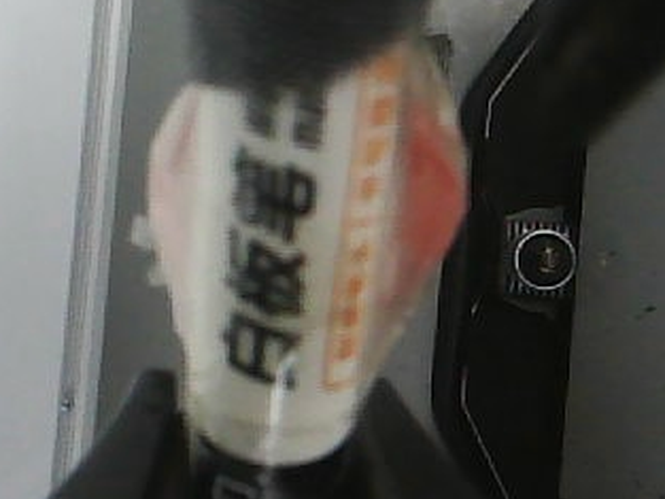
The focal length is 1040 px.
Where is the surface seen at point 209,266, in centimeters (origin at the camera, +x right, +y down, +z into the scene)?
(-1.0, 0.1, 8.6)

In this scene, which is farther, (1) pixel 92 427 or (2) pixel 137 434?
(1) pixel 92 427

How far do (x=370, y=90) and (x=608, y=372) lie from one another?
758 mm

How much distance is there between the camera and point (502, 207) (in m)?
0.947

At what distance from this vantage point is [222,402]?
0.305 feet

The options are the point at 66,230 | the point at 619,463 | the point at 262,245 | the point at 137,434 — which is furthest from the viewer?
the point at 619,463

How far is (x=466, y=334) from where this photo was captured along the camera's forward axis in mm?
974

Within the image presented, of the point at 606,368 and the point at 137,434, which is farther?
the point at 606,368

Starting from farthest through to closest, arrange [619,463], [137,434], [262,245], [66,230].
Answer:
[619,463] → [66,230] → [137,434] → [262,245]

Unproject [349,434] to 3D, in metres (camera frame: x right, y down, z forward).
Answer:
(0.002, 0.018, 0.101)

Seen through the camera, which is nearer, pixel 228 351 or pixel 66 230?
pixel 228 351

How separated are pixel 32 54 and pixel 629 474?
22.04 inches

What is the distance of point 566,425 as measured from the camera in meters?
0.868

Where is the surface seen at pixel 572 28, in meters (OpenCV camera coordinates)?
(0.015, -0.014, 0.068)

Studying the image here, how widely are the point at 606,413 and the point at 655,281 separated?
11.6 centimetres

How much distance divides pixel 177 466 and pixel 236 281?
0.083 ft

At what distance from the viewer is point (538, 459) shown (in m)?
0.905

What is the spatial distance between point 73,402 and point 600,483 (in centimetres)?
52.8

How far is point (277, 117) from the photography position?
75mm

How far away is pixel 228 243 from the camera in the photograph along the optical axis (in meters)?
0.083

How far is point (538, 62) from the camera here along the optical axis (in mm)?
71

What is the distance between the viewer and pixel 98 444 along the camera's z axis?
0.336 ft

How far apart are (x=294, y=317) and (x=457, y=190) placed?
2.3 centimetres
